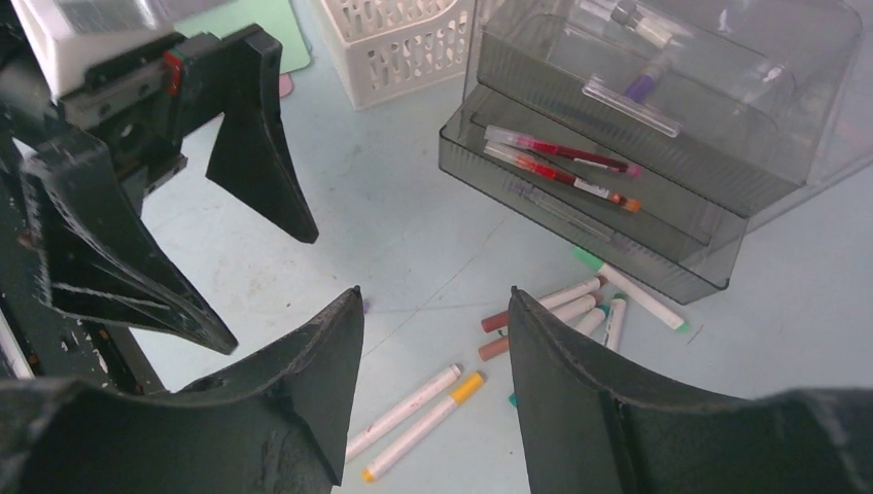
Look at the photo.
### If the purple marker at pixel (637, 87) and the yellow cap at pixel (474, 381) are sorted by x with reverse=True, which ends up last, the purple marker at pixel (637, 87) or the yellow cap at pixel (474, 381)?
the yellow cap

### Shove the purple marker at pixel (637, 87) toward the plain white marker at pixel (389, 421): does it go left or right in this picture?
left

